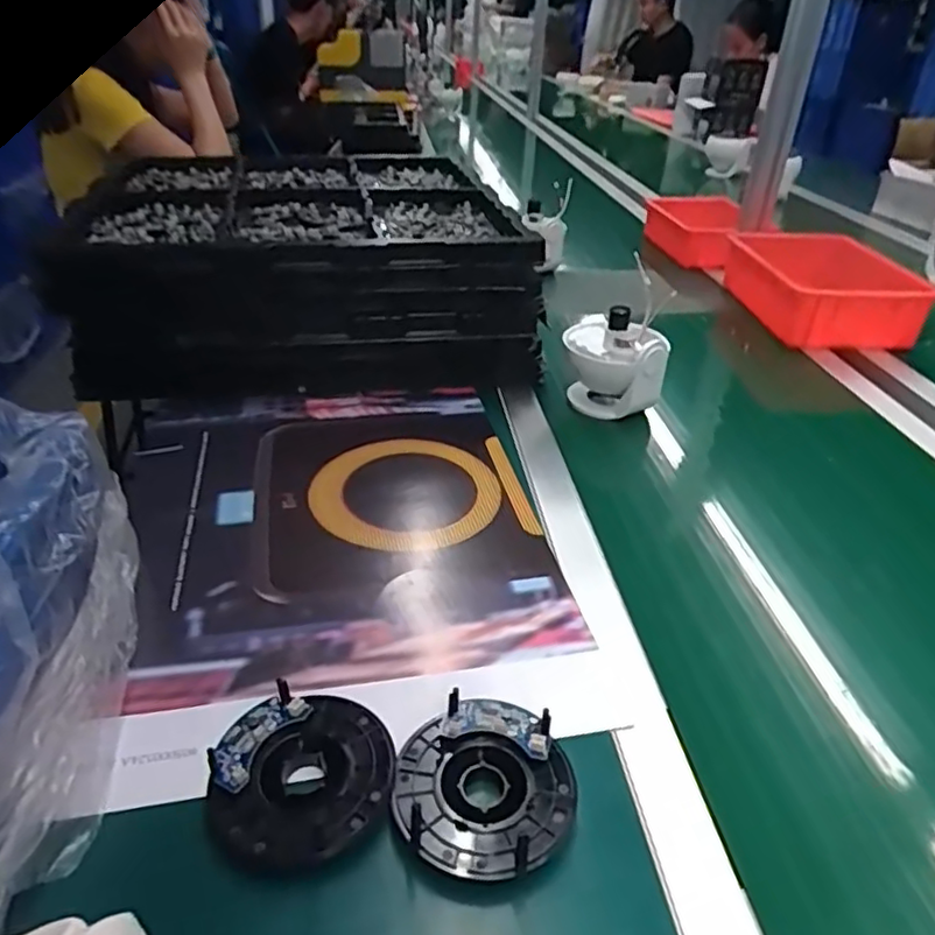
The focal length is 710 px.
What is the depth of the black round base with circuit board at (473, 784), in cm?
40.7
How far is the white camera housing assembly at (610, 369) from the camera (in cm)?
83.1
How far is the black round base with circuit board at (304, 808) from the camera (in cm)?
41.0
